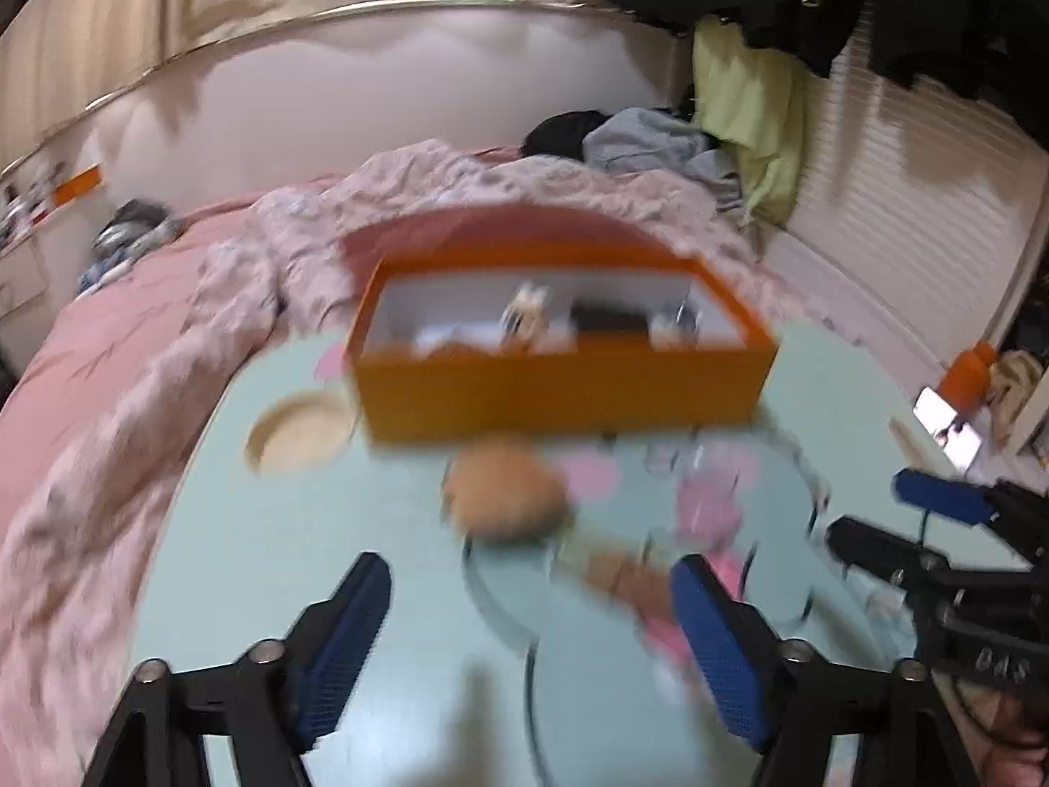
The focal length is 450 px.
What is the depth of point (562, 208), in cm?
37.6
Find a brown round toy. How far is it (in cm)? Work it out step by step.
Pixel: (501, 492)
Edges: (443, 496), (564, 481)
Span in the image = √((564 - 443)² + (496 - 481)²) = 122 px
Real span ≈ 5.4 cm
Distance = focal length × real span / span in the image = 450 × 5.4 / 122 = 19.9 cm
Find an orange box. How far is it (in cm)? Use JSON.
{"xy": [597, 384], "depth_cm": 22.4}
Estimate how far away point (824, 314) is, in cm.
73.9
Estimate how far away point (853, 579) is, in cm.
18.7
